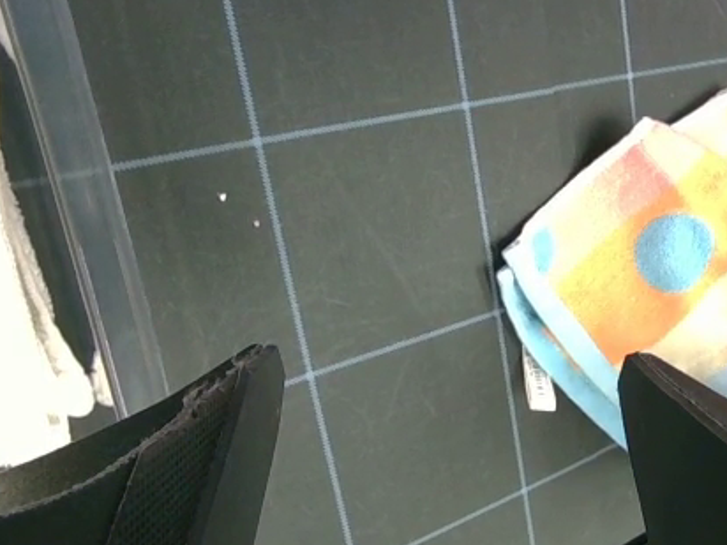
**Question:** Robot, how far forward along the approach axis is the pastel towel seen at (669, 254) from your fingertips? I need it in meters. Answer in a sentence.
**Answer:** I'd say 0.169 m.

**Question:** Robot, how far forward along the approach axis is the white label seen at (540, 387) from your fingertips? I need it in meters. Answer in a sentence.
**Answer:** I'd say 0.118 m.

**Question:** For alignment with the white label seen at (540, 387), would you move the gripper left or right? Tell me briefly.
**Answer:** Right!

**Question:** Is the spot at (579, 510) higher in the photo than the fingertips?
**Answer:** No.

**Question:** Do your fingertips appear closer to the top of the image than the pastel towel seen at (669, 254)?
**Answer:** No.

